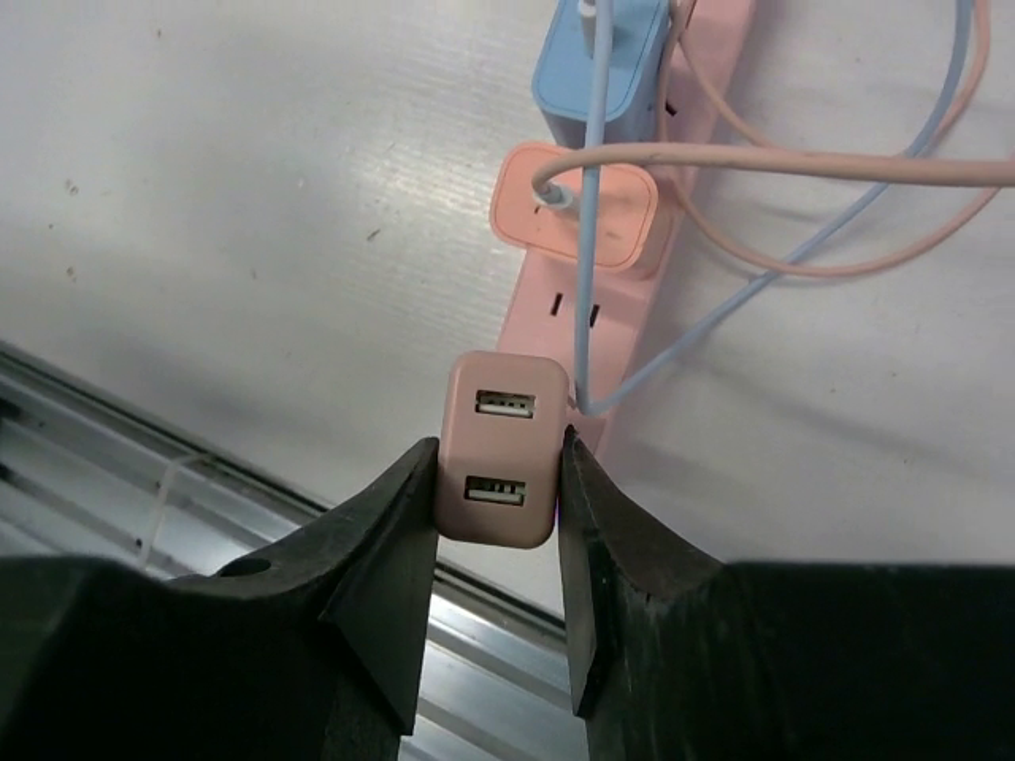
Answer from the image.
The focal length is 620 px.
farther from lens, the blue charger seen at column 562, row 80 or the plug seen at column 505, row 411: blue charger
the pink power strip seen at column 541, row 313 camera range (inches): 8.1
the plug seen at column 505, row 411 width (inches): 1.0
